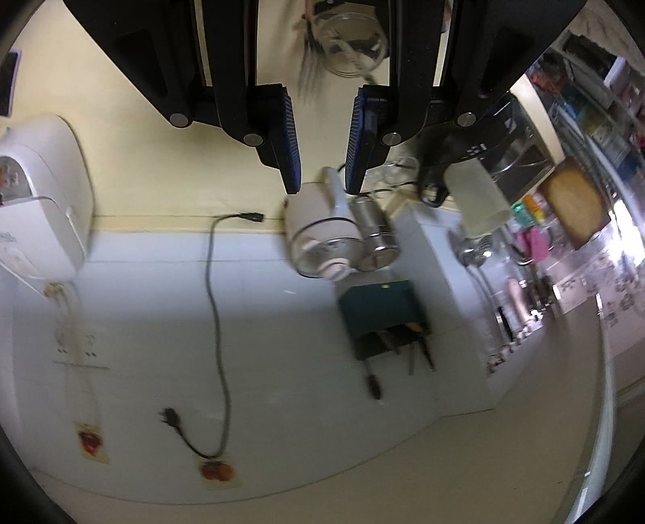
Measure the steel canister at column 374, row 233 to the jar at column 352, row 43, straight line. Best guess: 45.4 centimetres.
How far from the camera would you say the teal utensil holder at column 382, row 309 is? Estimated at 57.8 centimetres.
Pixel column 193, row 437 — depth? I'd say 32.3 centimetres.
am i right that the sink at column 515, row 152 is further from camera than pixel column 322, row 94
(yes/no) Yes.
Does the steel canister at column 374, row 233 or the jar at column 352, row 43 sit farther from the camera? Probably the steel canister.
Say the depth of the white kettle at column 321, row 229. I'd estimate 51.7 centimetres.
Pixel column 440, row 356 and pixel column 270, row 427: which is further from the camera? The more distant is pixel column 440, row 356.
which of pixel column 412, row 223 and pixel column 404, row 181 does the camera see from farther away Pixel column 412, row 223 is deeper.
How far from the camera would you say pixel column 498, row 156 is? Roughly 49.8 centimetres.
